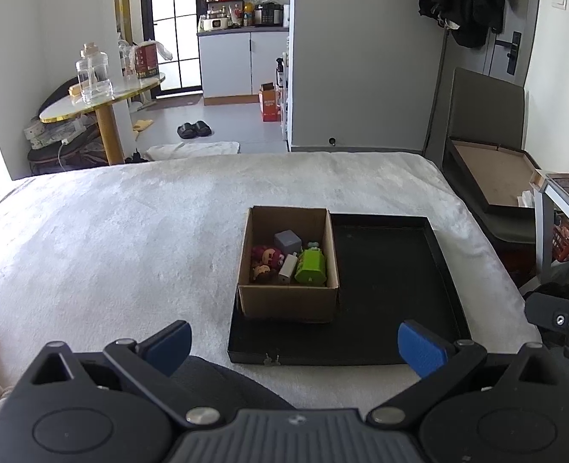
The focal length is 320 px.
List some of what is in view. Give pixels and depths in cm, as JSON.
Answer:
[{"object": "cardboard box", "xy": [287, 304], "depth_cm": 46.3}, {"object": "bed", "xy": [109, 235], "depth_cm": 69.5}]

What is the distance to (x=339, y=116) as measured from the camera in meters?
1.82

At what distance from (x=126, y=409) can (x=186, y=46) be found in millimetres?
3502

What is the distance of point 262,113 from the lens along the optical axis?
2375 millimetres

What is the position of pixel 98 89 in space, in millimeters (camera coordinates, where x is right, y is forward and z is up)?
(-628, 863, 486)

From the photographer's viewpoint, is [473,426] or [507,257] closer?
[473,426]

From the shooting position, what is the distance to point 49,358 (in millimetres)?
71

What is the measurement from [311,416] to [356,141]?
2.02 metres

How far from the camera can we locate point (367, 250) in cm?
64.5

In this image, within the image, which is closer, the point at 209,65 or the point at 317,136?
the point at 317,136

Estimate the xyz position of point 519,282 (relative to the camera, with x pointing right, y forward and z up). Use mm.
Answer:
(795, 851, -163)

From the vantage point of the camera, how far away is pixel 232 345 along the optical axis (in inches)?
18.08

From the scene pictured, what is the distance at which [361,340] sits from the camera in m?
0.48

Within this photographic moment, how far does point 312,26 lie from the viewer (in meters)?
1.46

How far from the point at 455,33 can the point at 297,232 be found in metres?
1.39

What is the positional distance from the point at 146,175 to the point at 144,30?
8.990 ft

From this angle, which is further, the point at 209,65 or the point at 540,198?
the point at 209,65

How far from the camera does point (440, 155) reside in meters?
1.78
